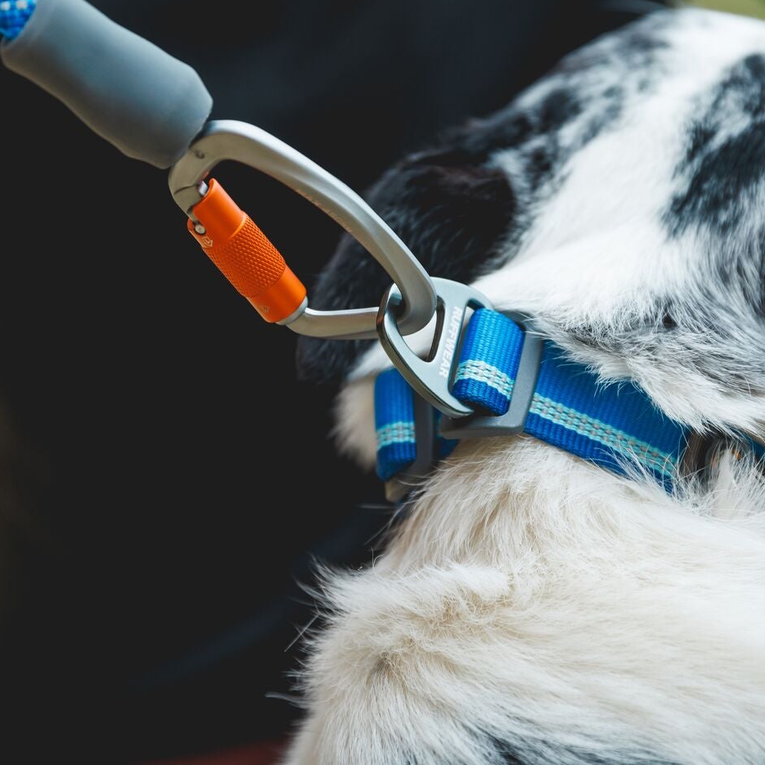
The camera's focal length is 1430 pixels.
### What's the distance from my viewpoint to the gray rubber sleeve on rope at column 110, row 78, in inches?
I'd estimate 14.1 inches.

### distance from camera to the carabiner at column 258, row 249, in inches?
The carabiner at column 258, row 249 sits about 15.2 inches away.

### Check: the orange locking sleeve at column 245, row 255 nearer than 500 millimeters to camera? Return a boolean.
true

